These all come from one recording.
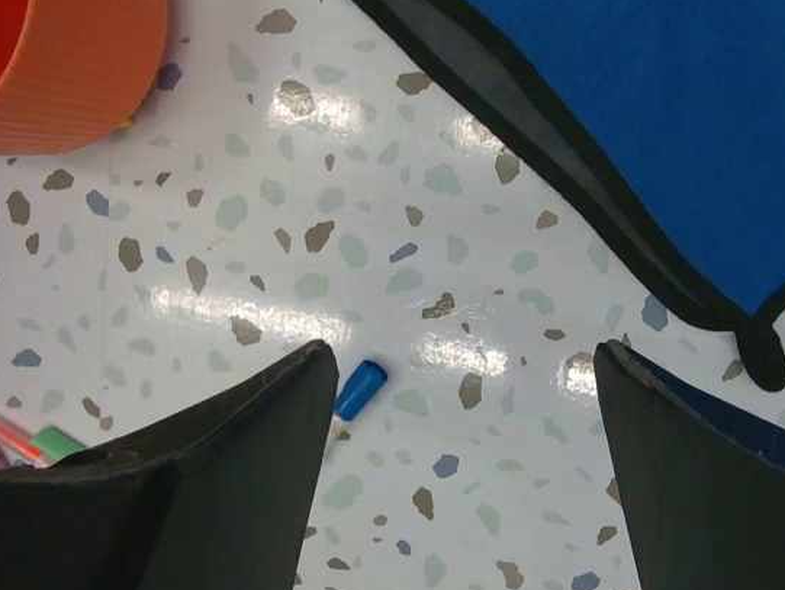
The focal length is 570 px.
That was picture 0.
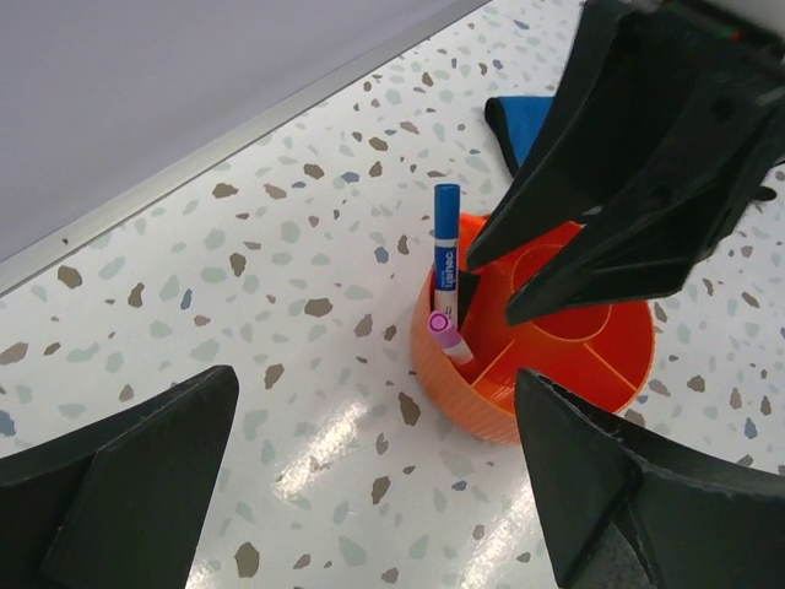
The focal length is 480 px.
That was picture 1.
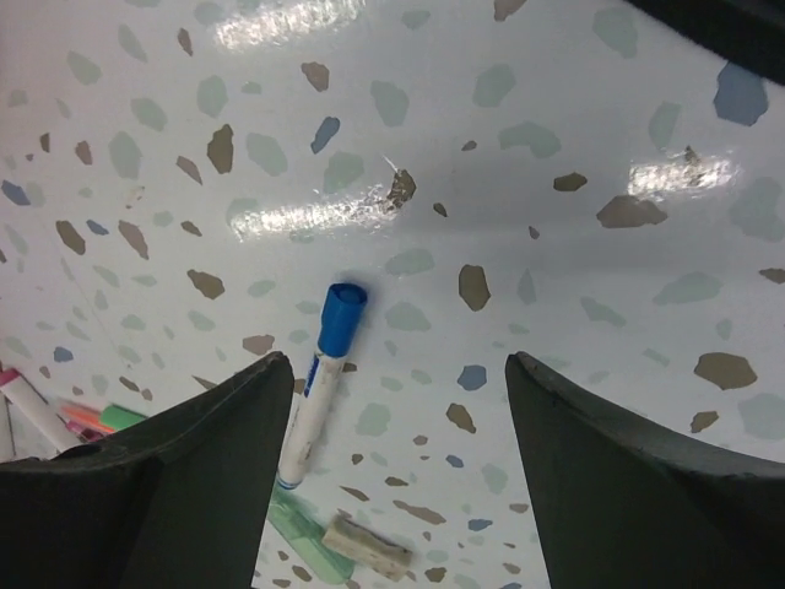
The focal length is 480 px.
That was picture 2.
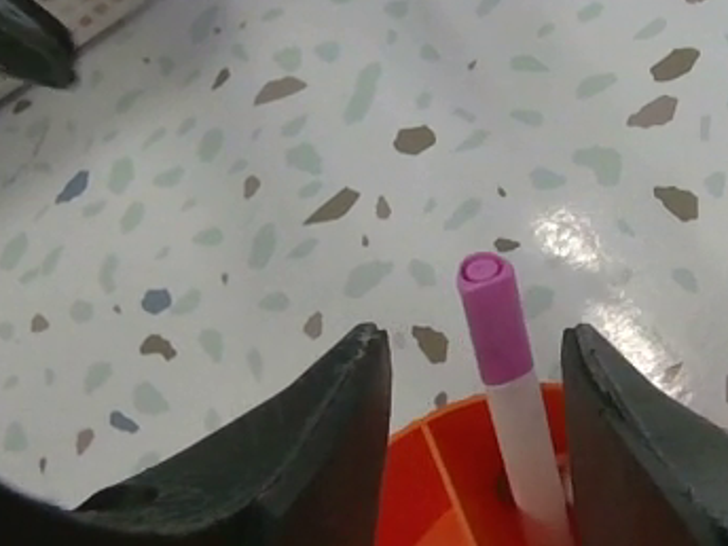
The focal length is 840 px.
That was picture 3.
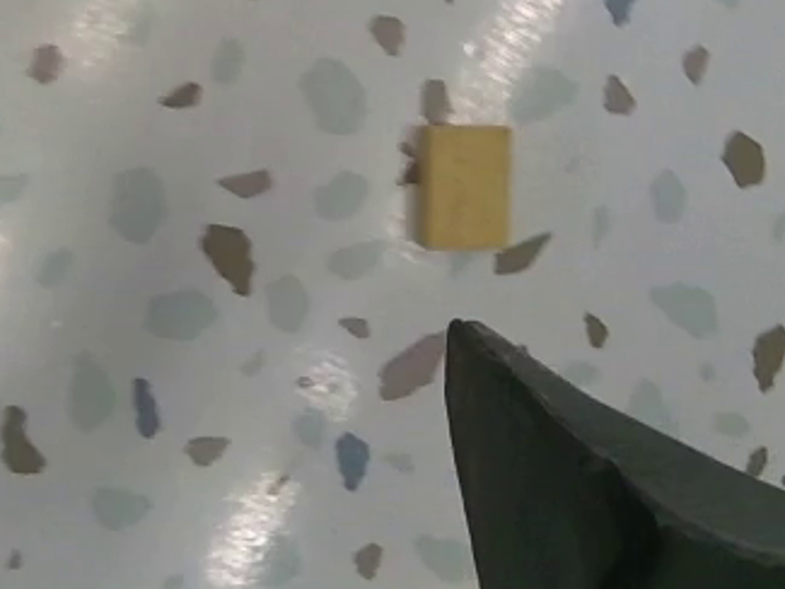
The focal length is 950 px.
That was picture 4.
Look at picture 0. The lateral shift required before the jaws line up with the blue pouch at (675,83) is 4 inches to the right.
